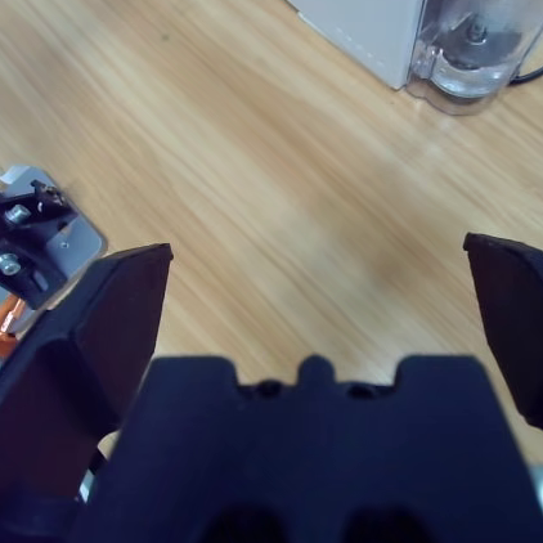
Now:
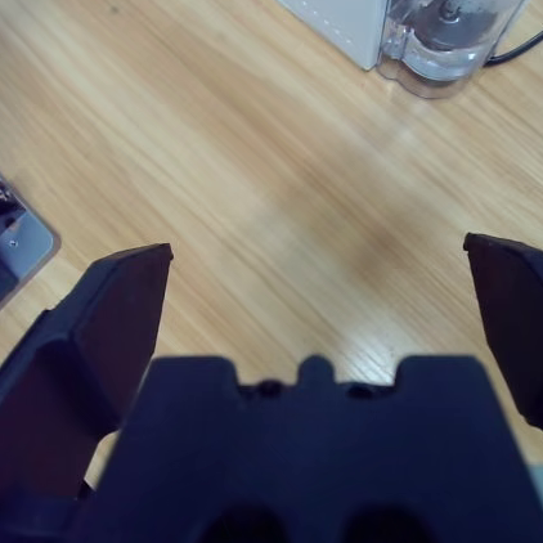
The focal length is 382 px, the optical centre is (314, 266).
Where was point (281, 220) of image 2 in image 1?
[313, 228]
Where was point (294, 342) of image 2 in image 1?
[323, 345]
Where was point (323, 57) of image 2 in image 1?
[355, 78]
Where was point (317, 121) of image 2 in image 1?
[348, 136]
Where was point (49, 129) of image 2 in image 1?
[102, 142]
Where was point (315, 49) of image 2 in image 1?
[348, 71]
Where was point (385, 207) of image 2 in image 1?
[413, 217]
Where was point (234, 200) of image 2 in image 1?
[269, 208]
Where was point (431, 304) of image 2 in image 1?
[459, 310]
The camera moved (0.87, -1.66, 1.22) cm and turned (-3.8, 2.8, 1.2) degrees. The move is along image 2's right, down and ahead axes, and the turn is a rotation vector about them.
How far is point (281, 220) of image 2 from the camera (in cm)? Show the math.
Same point in image 1: (313, 228)
Lens distortion: small
With the camera's turn undone = (313, 228) rotated by (3.8, -2.8, -1.2) degrees = (293, 202)
Disparity in y = 202 - 220 = -18 px
Pixels from centre = 202 - 266 = -64 px
Depth = (focal length * move down - pixels from centre * move ahead) / disparity = (382 * (-1.66) - (-64) * 1.22) / (-18) = (-634.12 - (-78.08)) / (-18) = -556.04 / (-18) = 30.9 cm
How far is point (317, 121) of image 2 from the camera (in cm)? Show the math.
Same point in image 1: (348, 136)
Lens distortion: small
With the camera's turn undone = (348, 136) rotated by (3.8, -2.8, -1.2) degrees = (327, 107)
Disparity in y = 107 - 121 = -14 px
Pixels from centre = 107 - 266 = -159 px
Depth = (focal length * move down - pixels from centre * move ahead) / disparity = (382 * (-1.66) - (-159) * 1.22) / (-14) = (-634.12 - (-193.98)) / (-14) = -440.14 / (-14) = 31.4 cm
